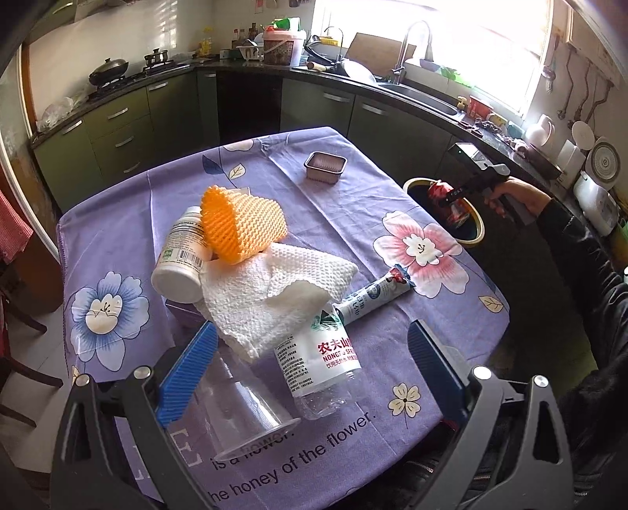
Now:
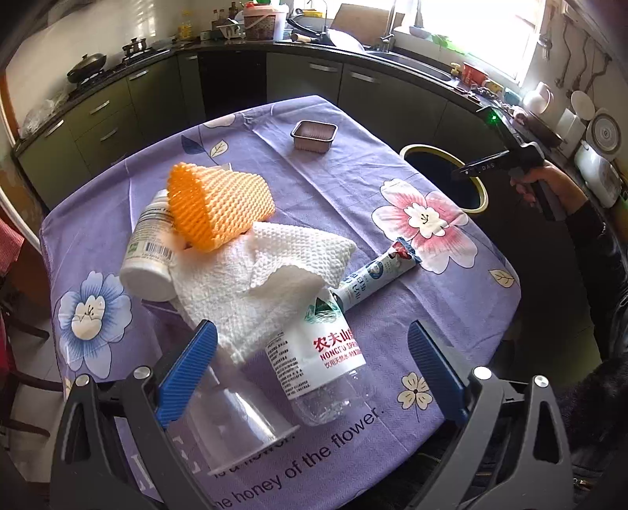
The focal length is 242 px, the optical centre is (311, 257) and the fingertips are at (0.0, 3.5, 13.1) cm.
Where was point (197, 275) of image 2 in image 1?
[221, 283]
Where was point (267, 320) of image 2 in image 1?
[281, 324]
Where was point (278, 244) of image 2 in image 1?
[292, 263]
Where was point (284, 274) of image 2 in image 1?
[297, 288]
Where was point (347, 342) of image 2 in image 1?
[346, 348]
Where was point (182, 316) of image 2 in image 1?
[205, 317]
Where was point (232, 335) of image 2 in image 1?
[250, 335]
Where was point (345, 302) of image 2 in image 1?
[346, 317]
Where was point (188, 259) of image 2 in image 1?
[214, 269]
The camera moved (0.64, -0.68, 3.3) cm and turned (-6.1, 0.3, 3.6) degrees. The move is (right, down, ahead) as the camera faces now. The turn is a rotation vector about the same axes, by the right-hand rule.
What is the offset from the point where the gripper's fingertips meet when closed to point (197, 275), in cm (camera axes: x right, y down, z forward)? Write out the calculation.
In image 1: (221, 283)
Lens distortion: too large to triangulate
Depth by eye ~ 15.2 cm
Right of the camera ~ -7.8 cm
Down from the camera ~ 1.3 cm
From the fingertips = (right, down, depth) - fingertips = (-7.8, 1.3, 15.2) - (0.0, 3.5, 13.1) = (-7.8, -2.2, 2.1) cm
If I closed now, would that point be between the fingertips? no
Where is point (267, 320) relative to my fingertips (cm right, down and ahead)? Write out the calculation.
In image 1: (281, 324)
Lens distortion: small
Without the rotation = (281, 324) rotated by (6.1, -0.3, -3.6) degrees = (284, 299)
Disparity in y = 299 - 320 = -21 px
Pixels from centre = 299 - 257 = 42 px
Depth = (focal length * move down - pixels from centre * move ahead) / disparity = (242 * (-0.68) - 42 * 3.3) / (-21) = (-164.56 - 138.6) / (-21) = -303.16 / (-21) = 14.4 cm
Right of the camera ~ -2.8 cm
Down from the camera ~ 3.9 cm
From the fingertips = (right, down, depth) - fingertips = (-2.8, 3.9, 14.4) - (0.0, 3.5, 13.1) = (-2.8, 0.4, 1.3) cm
If I closed now, would that point be between the fingertips? maybe
